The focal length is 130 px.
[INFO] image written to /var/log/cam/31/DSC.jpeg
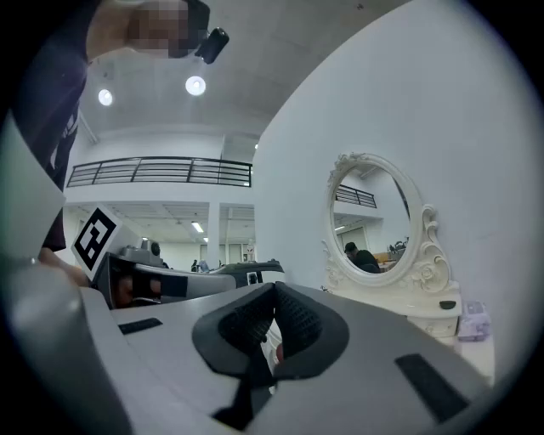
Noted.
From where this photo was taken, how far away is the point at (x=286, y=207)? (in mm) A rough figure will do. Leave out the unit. 1374
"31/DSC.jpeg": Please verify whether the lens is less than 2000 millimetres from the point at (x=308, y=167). yes
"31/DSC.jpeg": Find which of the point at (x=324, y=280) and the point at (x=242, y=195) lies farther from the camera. point at (x=242, y=195)
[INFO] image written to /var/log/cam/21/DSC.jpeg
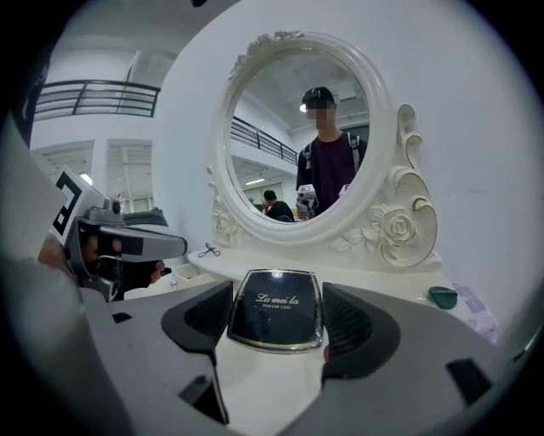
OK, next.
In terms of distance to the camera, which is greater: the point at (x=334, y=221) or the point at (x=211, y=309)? point at (x=334, y=221)
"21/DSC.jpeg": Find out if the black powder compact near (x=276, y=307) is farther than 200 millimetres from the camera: no
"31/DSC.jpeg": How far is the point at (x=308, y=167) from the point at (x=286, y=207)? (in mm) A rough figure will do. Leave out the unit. 495
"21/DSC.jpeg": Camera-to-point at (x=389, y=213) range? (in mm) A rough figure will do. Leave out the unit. 186
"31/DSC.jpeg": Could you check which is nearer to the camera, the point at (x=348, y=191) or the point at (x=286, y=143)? point at (x=348, y=191)
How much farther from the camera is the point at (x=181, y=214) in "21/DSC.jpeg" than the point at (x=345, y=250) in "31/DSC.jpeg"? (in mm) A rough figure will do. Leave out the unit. 107
